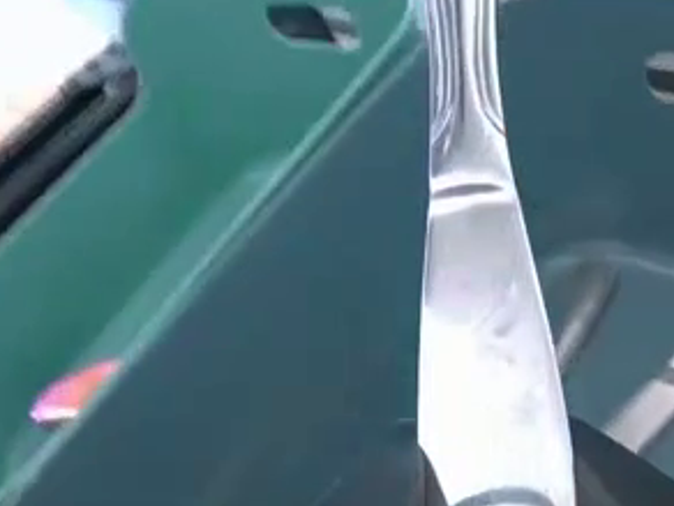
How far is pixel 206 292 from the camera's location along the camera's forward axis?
0.749 feet

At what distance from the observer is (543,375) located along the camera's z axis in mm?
84

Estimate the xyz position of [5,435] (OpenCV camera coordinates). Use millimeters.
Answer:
(-161, 90, 381)

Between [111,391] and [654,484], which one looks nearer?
[654,484]

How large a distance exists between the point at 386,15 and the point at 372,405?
16.7 centimetres

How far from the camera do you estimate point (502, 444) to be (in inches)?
3.24

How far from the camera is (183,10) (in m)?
0.397

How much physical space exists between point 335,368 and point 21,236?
19.5cm

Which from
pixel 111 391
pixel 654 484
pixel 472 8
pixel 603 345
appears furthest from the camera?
pixel 603 345

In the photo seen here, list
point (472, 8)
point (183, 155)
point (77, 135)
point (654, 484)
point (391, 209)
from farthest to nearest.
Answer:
point (77, 135), point (183, 155), point (391, 209), point (472, 8), point (654, 484)

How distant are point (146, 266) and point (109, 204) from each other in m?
0.039

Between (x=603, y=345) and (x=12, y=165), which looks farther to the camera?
(x=12, y=165)

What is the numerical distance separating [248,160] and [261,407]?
22.5 cm

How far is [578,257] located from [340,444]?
0.435ft

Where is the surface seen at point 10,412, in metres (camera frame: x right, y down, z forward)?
(-0.160, 0.080, 0.385)

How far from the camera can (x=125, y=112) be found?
0.566 meters

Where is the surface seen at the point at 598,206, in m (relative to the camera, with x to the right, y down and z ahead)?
(0.110, -0.020, 0.307)

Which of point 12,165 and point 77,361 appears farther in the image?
point 12,165

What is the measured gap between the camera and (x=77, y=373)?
0.404 m

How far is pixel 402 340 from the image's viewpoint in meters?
0.289

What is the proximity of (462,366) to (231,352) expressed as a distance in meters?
0.160

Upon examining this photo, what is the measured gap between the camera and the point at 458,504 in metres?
0.081

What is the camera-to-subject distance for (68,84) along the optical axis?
0.606 meters
